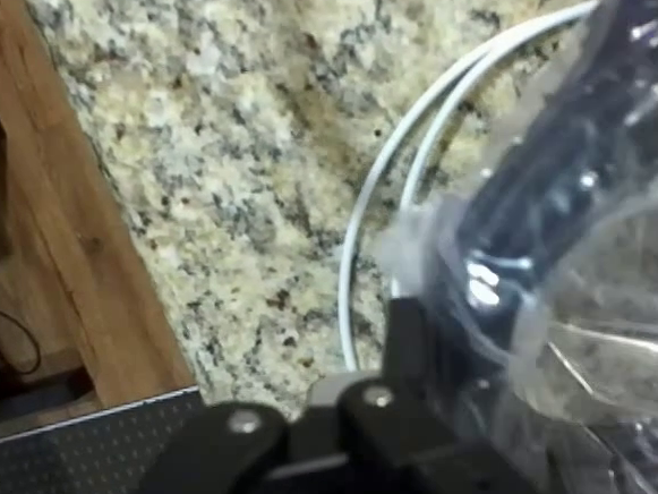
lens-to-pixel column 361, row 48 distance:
22.8 centimetres
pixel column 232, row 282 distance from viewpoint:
26.0 centimetres
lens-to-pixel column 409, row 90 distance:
22.7 centimetres
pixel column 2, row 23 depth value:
128.1 centimetres
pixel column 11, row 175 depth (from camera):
136.9 centimetres
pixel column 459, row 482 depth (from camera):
9.4 centimetres
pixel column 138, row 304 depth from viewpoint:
137.5 centimetres
